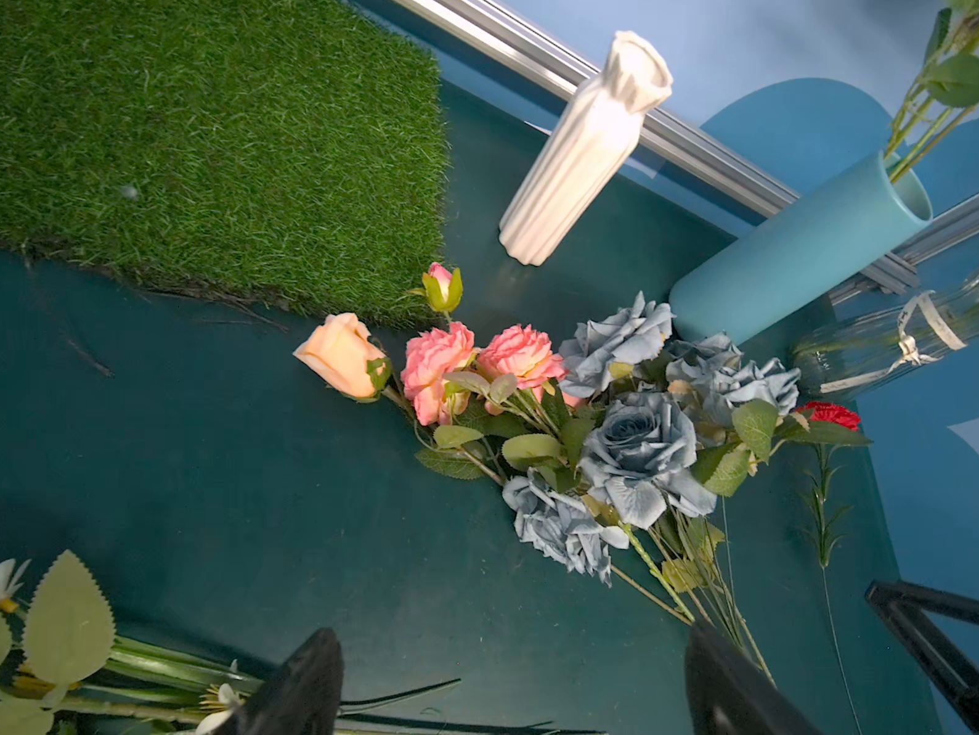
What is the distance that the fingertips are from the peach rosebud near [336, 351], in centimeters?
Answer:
approx. 21.6 centimeters
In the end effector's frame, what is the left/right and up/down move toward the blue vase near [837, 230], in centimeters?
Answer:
right 26.6 centimeters, up 4.8 centimeters
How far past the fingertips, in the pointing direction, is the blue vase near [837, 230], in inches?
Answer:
approx. 11.7 inches
